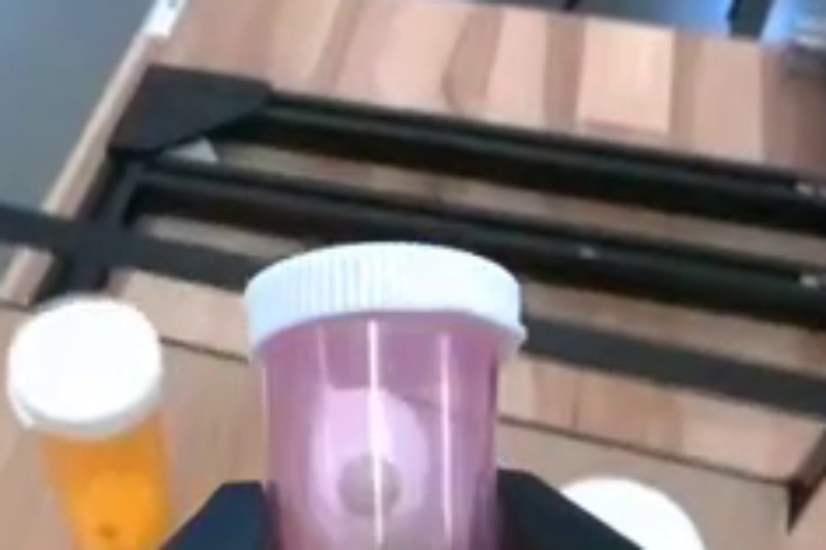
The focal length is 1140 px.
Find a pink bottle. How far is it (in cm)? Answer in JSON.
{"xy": [383, 320], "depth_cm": 9.8}
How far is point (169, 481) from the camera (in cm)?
23.3
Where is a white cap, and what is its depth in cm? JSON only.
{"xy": [82, 348], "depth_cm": 19.4}
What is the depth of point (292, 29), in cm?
57.7
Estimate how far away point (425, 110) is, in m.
0.54
